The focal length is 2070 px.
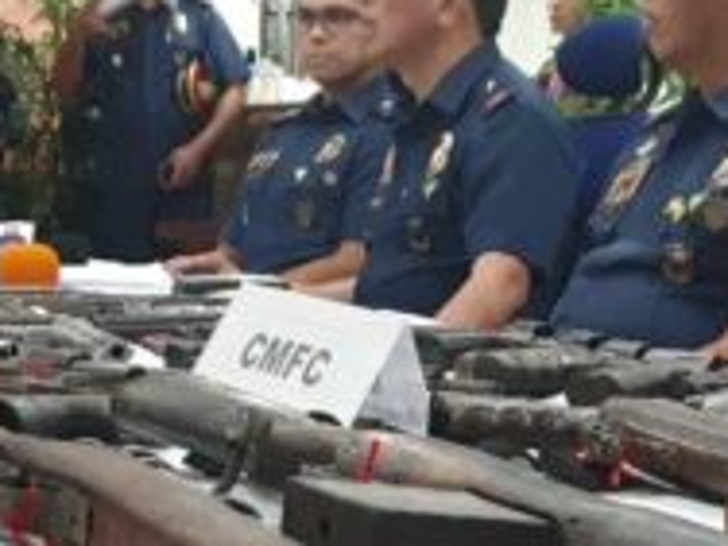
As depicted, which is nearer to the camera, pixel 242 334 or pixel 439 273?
pixel 242 334

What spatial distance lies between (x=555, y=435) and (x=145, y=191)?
6995 millimetres

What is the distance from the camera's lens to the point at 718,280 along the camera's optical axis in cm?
309

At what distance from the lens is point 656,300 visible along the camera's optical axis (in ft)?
10.3

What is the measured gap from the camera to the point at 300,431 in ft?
4.60

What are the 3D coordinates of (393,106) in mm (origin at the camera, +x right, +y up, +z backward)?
(67, 369, -4654)

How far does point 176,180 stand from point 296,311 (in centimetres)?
663

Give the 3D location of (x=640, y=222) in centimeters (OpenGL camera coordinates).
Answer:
(44, 8, -329)

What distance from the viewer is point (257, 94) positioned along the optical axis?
8.74 meters

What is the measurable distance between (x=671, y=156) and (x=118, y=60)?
548 cm

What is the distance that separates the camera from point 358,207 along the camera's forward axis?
4.73m

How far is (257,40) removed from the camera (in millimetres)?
10811

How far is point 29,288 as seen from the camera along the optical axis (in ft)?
11.4

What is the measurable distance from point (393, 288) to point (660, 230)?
3.32 ft

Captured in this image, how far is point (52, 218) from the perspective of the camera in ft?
30.6

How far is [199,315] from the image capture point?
283 centimetres

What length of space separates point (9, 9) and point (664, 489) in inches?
383

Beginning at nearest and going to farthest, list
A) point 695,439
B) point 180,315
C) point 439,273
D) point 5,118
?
point 695,439, point 180,315, point 439,273, point 5,118

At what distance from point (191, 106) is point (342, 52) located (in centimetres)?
357

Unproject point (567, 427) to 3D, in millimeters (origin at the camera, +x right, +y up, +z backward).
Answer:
(155, -118, -1568)

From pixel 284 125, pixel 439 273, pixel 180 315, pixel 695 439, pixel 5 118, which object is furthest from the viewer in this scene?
pixel 5 118

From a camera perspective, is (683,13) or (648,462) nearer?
(648,462)

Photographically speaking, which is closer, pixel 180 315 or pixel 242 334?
pixel 242 334
